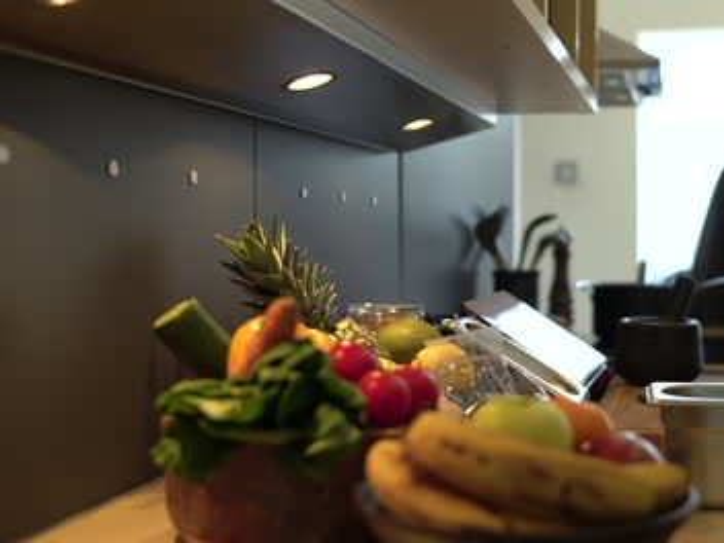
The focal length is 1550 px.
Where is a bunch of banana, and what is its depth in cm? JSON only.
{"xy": [511, 480], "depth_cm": 99.8}
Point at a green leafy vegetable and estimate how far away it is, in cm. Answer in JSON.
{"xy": [264, 416], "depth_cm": 112.3}
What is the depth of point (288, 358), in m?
1.124
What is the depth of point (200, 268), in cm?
164.3
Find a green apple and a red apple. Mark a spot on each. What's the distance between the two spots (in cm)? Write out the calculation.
Green apple: pixel (525, 420), depth ~ 109.4 cm
Red apple: pixel (622, 447), depth ~ 113.5 cm
Difference in the image plane ~ 7.6 cm
Depth difference = 113.5 - 109.4 = 4.1 cm
Total distance = sqrt(difference in the image plane**2 + depth difference**2) = sqrt(7.6**2 + 4.1**2) = 8.6 cm
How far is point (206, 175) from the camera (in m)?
1.653
